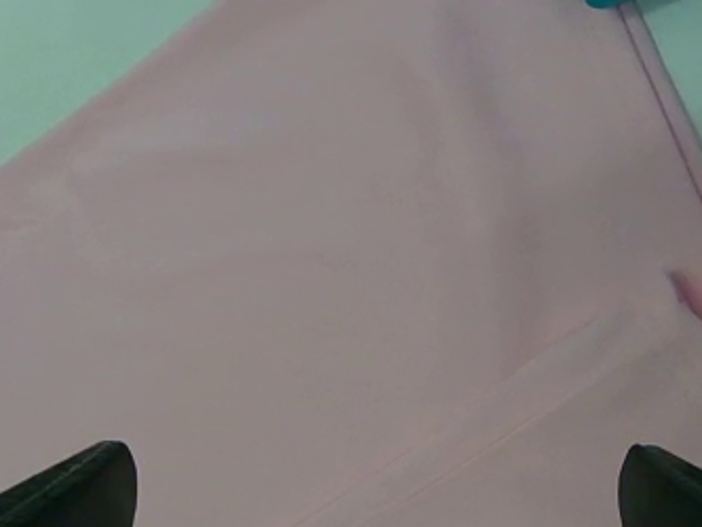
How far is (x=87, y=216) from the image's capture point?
1.390 ft

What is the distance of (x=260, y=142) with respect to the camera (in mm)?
369

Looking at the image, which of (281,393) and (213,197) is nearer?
(281,393)

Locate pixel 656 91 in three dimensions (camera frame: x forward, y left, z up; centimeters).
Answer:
(27.7, -10.1, 5.6)

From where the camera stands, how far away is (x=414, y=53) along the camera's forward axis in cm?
33.2

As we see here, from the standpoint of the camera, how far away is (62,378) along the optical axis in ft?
1.358

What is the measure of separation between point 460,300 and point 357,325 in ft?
0.148

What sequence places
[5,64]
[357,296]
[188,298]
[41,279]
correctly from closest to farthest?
[357,296] < [188,298] < [41,279] < [5,64]

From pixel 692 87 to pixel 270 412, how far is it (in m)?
0.199

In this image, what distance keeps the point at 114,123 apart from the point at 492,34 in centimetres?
20.2

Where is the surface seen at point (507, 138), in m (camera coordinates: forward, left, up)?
(0.304, -0.057, 0.045)

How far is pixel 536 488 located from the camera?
27.4 centimetres

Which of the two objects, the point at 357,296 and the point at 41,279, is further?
the point at 41,279

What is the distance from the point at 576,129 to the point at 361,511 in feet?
0.523

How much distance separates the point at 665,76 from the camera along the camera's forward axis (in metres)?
0.276

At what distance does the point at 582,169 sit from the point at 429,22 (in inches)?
3.57

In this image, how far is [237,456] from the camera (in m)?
0.346

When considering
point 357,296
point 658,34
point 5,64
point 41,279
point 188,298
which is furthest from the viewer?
point 5,64

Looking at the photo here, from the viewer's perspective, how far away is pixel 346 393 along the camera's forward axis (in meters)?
0.322

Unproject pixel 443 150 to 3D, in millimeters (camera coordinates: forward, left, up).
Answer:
(317, -35, 42)

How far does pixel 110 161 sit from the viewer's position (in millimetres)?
421

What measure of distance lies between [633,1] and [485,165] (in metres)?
0.073

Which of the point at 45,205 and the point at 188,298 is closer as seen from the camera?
the point at 188,298
